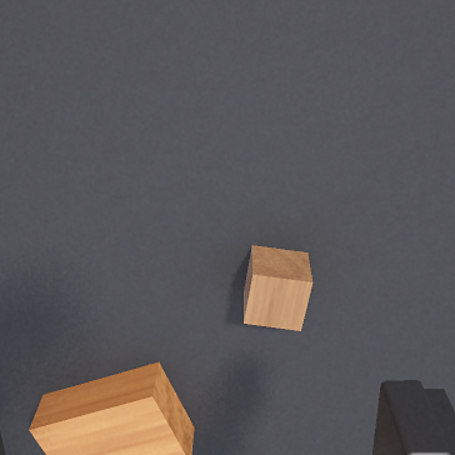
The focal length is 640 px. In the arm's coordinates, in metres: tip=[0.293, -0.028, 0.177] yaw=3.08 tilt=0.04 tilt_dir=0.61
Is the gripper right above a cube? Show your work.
Cube: pixel (276, 288)
Where the gripper would land: (207, 230)
Gap right in the image ≈ 0.024 m
Gap up in the image ≈ -0.012 m
Image right, in the arm's axes = (cos(yaw), sin(yaw)) = (cos(3.08), sin(3.08)) = (-0.998, 0.062)
Image up, in the arm's axes = (-sin(yaw), cos(yaw)) = (-0.062, -0.998)
Move = gap right · image right + gap up · image up = 0.024 · (-0.998, 0.062) + (-0.012) · (-0.062, -0.998) = (-0.023, 0.013) m
Goal = tip + move = (0.293, -0.028) + (-0.023, 0.013) = (0.270, -0.015) m
Distance to move = √((-0.023)² + 0.013²) = 0.026 m
Lined up (within 0.02 m)? 0.026 ≥ 0.02, so no
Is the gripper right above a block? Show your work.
Block: pixel (114, 429)
Where the gripper would land: (207, 230)
Gap right in the image ≈ -0.036 m
Gap up in the image ≈ -0.075 m
Image right, in the arm's axes = (cos(yaw), sin(yaw)) = (cos(3.08), sin(3.08)) = (-0.998, 0.062)
Image up, in the arm's axes = (-sin(yaw), cos(yaw)) = (-0.062, -0.998)
Move = gap right · image right + gap up · image up = -0.036 · (-0.998, 0.062) + (-0.075) · (-0.062, -0.998) = (0.041, 0.073) m
Goal = tip + move = (0.293, -0.028) + (0.041, 0.073) = (0.334, 0.045) m
Distance to move = √(0.041² + 0.073²) = 0.084 m
Lined up (within 0.02 m)? 0.084 ≥ 0.02, so no
